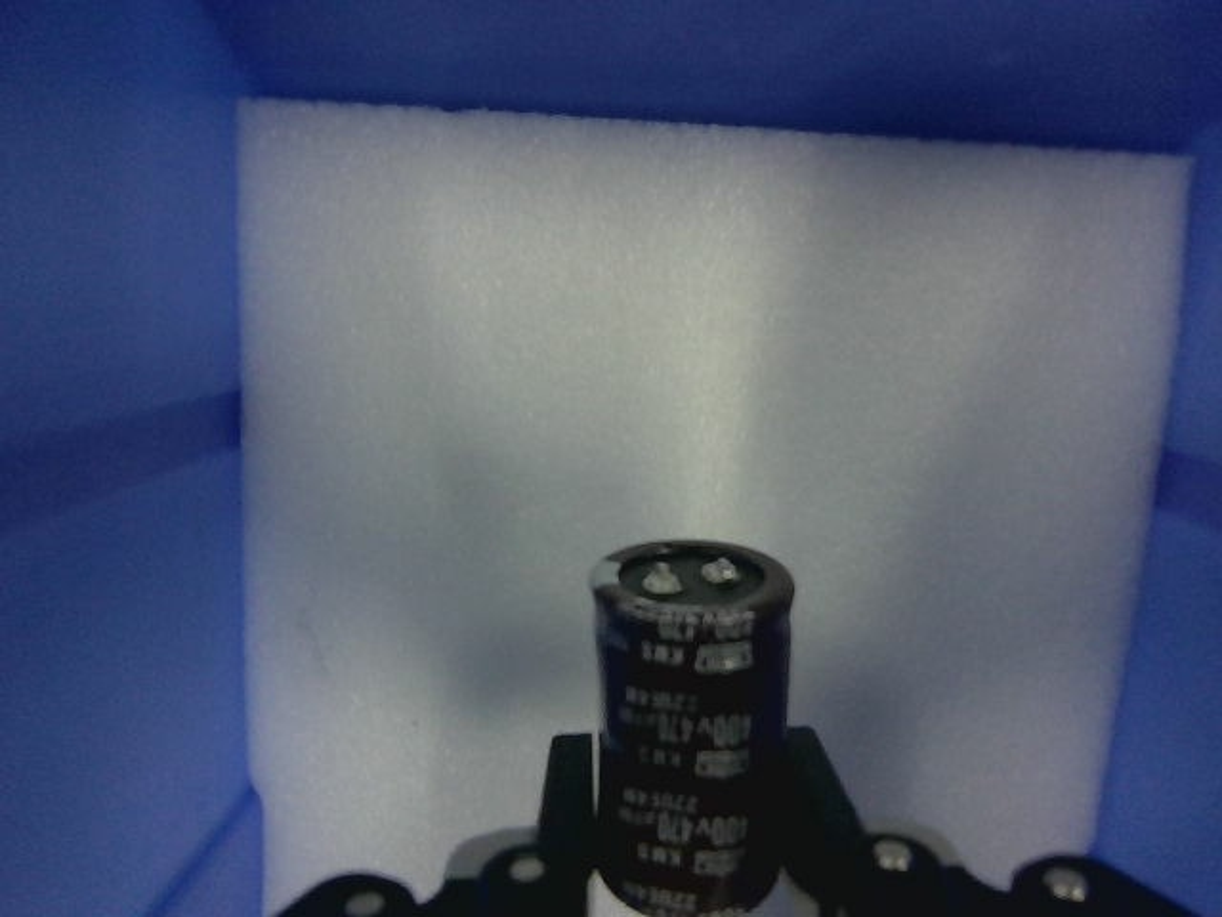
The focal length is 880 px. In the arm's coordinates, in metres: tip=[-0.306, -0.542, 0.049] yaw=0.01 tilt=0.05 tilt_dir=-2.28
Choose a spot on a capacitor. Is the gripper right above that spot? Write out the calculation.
Capacitor: at (690, 612)
Going straight down, the gripper lands at: (682, 785)
Offset right in the image ≈ -0.001 m
Offset up in the image ≈ 0.043 m
Image right, in the arm's axes = (cos(yaw), sin(yaw)) = (cos(0.01), sin(0.01)) = (1.000, 0.010)
Image up, in the arm's axes = (-sin(yaw), cos(yaw)) = (-0.010, 1.000)
Move = offset right × image right + offset up × image up = -0.001 × (1.000, 0.010) + 0.043 × (-0.010, 1.000) = (-0.001, 0.043) m
Goal = tip + move = (-0.306, -0.542) + (-0.001, 0.043) = (-0.307, -0.499) m
Distance to move = √((-0.001)² + 0.043²) = 0.043 m
Lined up (within 0.02 m)? 0.043 ≥ 0.02, so no
